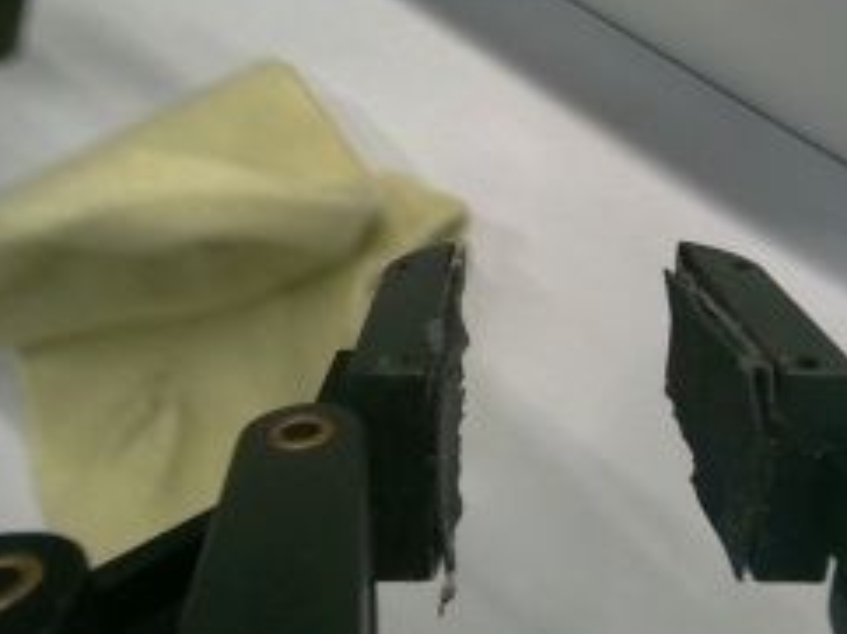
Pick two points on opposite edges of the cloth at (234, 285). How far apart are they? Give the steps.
True size ~ 9.0 cm
Edges: (27, 390), (427, 189)
Apparent size = sqrt((427 - 27)**2 + (390 - 189)**2) = 448 px
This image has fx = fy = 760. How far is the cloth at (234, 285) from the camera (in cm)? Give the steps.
Distance = focal length * true size / apparent size = 760 * 9.0 / 448 = 15.3 cm
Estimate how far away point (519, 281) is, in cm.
16.4
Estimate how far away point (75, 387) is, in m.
0.150
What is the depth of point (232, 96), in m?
0.168
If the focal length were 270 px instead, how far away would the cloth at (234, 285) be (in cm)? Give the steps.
Distance = focal length * true size / apparent size = 270 * 9.0 / 448 = 5.4 cm
